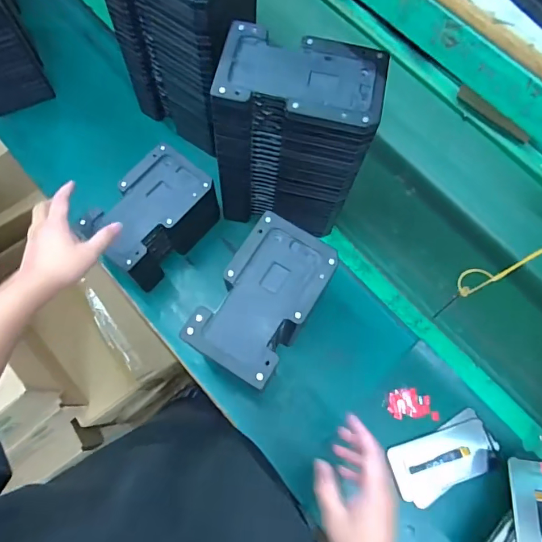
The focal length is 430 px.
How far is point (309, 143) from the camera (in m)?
0.53
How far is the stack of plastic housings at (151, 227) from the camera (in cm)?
68.3
